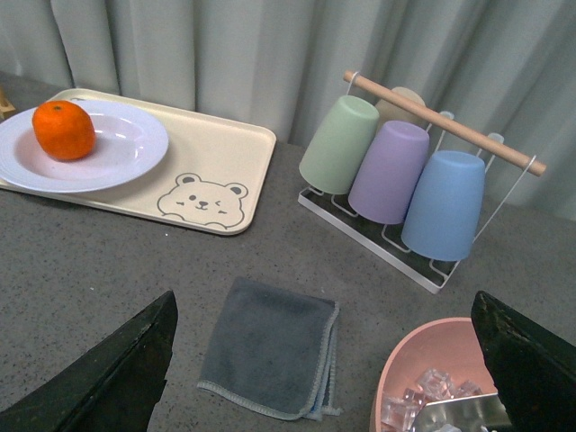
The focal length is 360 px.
Projected onto the approach axis, the distance from the fingertips to the green cup near <338, 146> comes to 33.6 cm.
Compared with the fingertips, the green cup near <338, 146> sits off to the side by 5.1 cm right.
